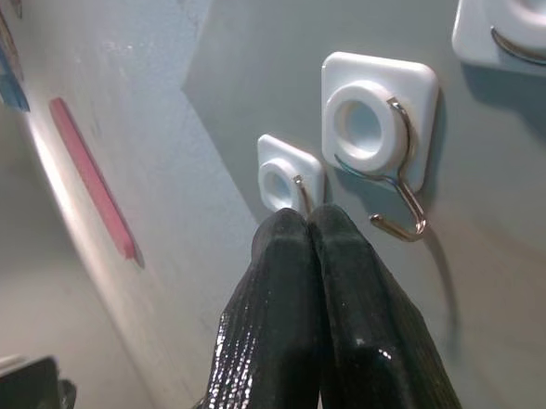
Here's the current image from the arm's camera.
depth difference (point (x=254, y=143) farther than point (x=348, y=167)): 0.059 m
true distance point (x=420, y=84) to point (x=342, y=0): 0.039 m
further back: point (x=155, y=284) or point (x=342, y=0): Point (x=155, y=284)
